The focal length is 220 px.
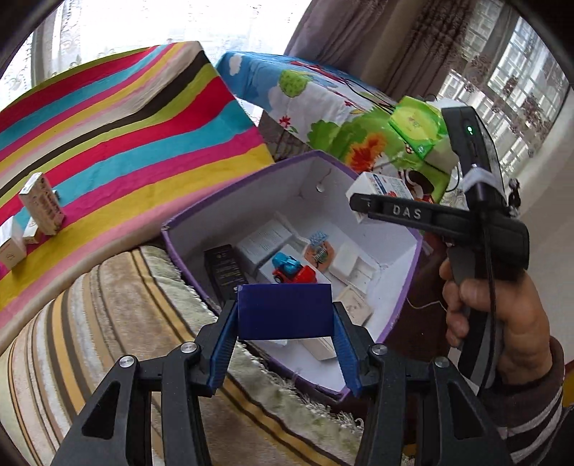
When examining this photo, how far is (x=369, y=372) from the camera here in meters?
0.065

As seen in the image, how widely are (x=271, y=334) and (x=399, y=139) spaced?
0.381 meters

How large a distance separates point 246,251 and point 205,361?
0.773 ft

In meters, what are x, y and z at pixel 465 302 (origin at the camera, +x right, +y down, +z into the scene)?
(0.134, 0.040, 0.118)

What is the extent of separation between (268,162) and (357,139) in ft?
0.616

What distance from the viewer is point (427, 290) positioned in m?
1.052

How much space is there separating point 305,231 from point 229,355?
32.8cm

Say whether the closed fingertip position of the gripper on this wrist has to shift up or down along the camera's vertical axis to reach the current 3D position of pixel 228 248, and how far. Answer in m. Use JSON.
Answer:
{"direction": "up", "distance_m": 0.035}

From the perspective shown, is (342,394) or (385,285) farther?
(385,285)

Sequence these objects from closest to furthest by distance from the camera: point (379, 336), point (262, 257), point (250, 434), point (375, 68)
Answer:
1. point (250, 434)
2. point (379, 336)
3. point (262, 257)
4. point (375, 68)

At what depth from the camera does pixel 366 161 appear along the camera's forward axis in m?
0.380

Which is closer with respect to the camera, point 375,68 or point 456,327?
point 456,327

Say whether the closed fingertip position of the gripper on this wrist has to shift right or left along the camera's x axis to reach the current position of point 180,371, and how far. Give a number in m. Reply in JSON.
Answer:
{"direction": "left", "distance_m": 0.034}

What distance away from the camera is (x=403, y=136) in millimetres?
323

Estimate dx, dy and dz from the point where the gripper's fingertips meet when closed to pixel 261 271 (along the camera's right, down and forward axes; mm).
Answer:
(-28, -3, 162)

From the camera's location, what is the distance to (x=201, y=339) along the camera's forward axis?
81 millimetres

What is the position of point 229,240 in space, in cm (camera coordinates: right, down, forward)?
(-7.9, -1.1, 31.6)

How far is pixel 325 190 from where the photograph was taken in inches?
16.13

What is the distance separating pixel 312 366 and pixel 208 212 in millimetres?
242

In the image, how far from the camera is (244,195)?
0.289 m

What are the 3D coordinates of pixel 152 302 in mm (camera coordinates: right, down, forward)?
(-87, 36, 126)

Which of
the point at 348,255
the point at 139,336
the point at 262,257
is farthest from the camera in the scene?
the point at 348,255

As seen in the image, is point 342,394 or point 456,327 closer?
point 456,327

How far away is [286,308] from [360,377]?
0.163 ft

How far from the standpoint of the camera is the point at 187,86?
12.34 inches

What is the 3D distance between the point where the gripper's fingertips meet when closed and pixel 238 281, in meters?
0.152

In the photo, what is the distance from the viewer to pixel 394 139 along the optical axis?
0.321 m
